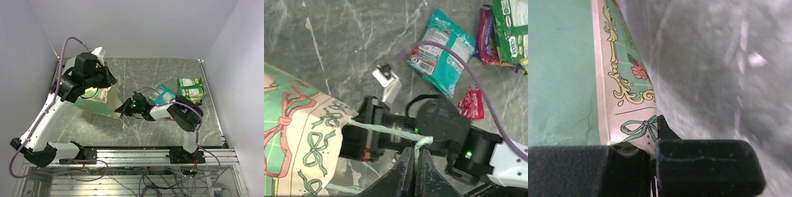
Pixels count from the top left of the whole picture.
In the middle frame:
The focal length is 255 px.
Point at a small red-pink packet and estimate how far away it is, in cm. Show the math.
Pixel: (471, 103)
Opposite edges: (468, 89), (473, 120)
Span in pixels = √((473 − 468)² + (120 − 89)²) = 31 px
True span ≈ 7.5 cm
Depth = focal length × true span ÷ span in pixels = 255 × 7.5 ÷ 31 = 61.7 cm
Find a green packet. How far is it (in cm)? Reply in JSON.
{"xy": [521, 26], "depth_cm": 54.4}
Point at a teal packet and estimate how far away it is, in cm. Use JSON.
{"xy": [438, 51], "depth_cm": 53.4}
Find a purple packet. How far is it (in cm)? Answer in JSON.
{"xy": [486, 35], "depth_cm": 59.6}
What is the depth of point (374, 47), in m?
0.507
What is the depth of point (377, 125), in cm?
37.3
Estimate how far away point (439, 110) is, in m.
0.320
